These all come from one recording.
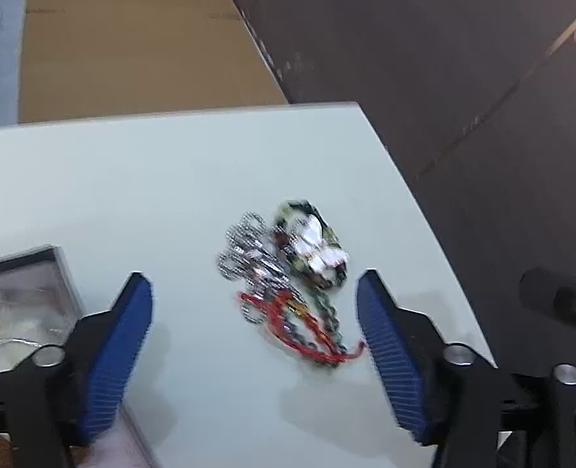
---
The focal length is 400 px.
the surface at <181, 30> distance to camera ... 99.7 centimeters
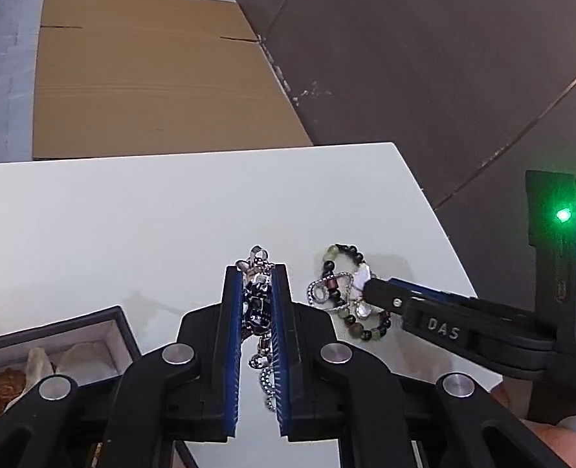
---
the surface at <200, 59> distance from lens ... 101.7 centimeters
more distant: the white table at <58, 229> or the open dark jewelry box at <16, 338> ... the white table
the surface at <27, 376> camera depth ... 14.1 centimeters
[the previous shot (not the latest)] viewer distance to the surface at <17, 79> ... 69.3 centimeters
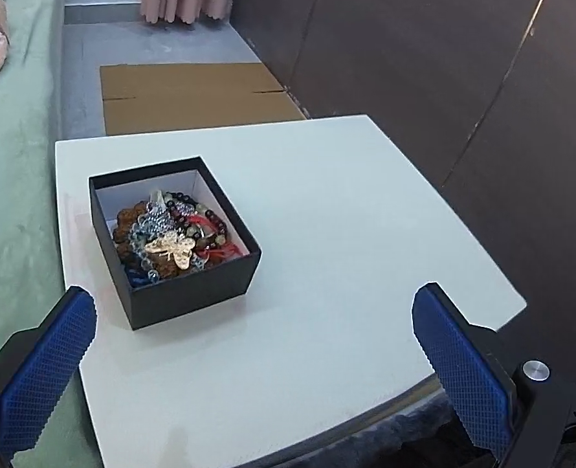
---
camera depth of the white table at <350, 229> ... 42.6 centimeters
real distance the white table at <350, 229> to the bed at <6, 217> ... 35.2 centimeters
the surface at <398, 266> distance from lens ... 40.9 centimeters
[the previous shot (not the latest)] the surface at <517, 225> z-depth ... 63.6 centimeters
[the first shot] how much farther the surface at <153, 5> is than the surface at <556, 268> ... 43.6 centimeters
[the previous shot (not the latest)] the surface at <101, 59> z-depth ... 85.1 centimeters
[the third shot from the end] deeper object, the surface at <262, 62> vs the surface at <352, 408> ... the surface at <262, 62>
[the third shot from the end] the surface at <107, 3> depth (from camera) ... 91.8 centimeters
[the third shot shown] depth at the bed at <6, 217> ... 31.1 centimeters
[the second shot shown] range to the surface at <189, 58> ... 99.8 centimeters
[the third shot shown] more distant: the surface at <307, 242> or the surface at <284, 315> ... the surface at <307, 242>
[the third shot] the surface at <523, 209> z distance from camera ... 73.1 centimeters
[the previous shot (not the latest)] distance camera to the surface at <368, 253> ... 31.3 centimeters
